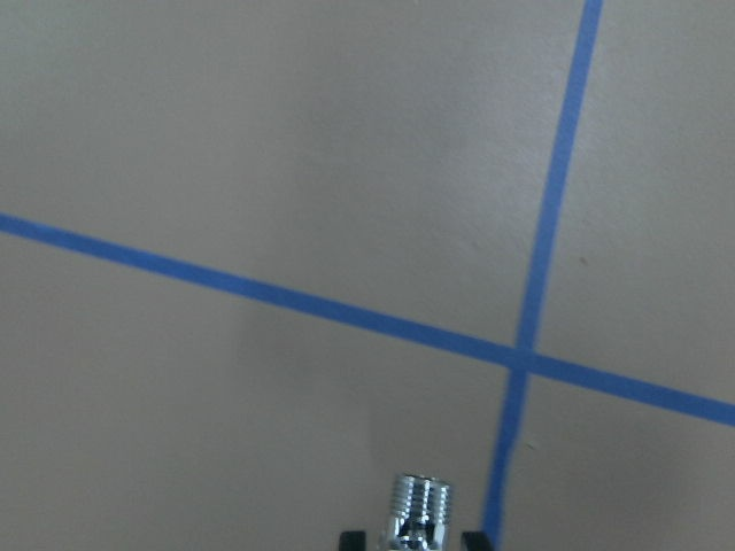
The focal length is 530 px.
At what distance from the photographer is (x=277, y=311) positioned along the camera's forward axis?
0.278m

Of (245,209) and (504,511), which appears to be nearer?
(504,511)

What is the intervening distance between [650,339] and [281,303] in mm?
185

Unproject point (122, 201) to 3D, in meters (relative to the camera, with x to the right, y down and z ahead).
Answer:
(-0.139, -0.041, 0.300)

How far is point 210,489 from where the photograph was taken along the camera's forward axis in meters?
0.264

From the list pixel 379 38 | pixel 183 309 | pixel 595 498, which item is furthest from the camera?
pixel 379 38

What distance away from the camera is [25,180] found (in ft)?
1.013

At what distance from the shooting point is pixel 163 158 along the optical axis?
0.304m

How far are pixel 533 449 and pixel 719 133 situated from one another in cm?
19.1

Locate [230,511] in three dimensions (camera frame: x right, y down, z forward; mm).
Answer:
(-68, 117, 261)

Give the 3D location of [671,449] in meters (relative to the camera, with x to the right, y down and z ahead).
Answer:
(0.143, 0.083, 0.250)

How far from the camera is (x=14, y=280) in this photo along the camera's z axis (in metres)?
0.296

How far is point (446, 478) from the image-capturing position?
10.07 inches

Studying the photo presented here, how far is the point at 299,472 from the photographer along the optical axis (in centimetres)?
26.2

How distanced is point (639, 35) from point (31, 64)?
0.357 m

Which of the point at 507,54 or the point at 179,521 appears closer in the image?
the point at 179,521

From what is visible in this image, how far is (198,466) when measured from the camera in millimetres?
267

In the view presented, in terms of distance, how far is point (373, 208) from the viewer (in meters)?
0.286

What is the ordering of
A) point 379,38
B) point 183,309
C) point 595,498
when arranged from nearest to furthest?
point 595,498 < point 183,309 < point 379,38

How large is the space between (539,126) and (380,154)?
3.41 inches

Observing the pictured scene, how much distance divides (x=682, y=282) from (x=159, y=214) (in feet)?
0.913

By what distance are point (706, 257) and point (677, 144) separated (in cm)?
6.2
